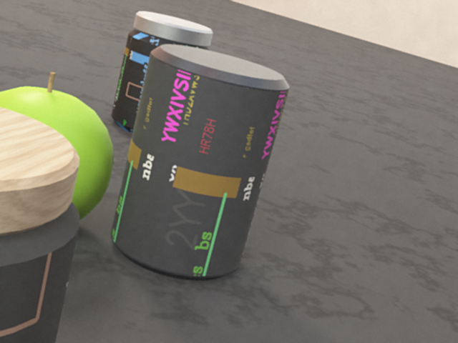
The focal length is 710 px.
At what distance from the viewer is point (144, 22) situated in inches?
23.32

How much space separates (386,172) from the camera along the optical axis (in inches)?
28.33

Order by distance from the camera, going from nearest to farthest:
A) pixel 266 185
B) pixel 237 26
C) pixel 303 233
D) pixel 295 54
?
pixel 303 233 < pixel 266 185 < pixel 295 54 < pixel 237 26

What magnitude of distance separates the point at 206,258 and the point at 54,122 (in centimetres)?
10.1

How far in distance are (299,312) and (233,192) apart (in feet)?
0.234

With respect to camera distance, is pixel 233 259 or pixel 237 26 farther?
pixel 237 26

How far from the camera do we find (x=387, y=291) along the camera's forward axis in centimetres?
41.9

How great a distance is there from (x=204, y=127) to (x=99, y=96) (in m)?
0.408

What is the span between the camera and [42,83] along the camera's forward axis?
715mm

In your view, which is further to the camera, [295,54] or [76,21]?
[295,54]

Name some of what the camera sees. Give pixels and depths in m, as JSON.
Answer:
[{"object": "can", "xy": [197, 161], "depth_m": 0.343}]

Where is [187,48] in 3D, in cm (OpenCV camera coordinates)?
(-2.2, -6.7, 38.2)

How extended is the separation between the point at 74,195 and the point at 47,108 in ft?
0.146

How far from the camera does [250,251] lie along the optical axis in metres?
0.426

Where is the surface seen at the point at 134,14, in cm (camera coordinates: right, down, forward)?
(-21.6, -35.8, 160.9)

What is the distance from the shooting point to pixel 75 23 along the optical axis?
1215 millimetres

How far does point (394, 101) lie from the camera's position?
1.286 m

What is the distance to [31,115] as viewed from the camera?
0.341 meters
